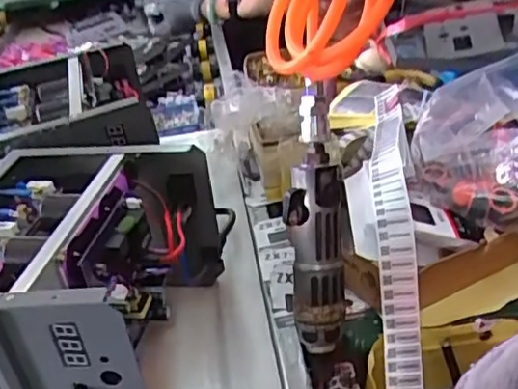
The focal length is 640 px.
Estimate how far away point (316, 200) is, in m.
0.482
